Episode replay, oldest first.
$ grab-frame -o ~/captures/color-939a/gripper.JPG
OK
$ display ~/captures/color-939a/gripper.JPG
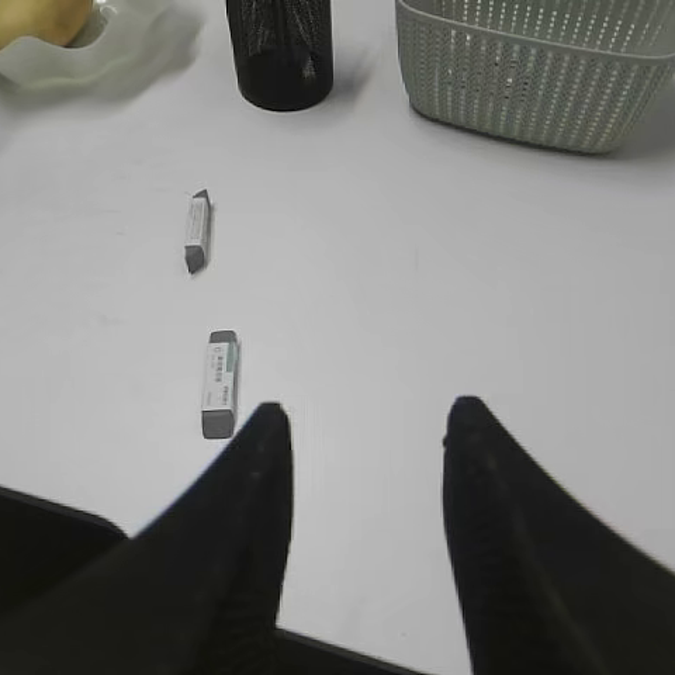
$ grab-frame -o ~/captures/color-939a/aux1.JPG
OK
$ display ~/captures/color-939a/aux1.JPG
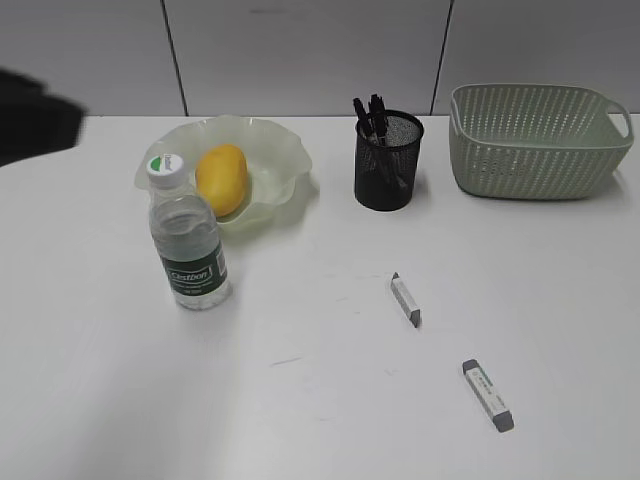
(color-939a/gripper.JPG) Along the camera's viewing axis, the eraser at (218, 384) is 14.2 inches out.
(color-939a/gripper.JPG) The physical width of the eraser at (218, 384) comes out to 0.7 inches.
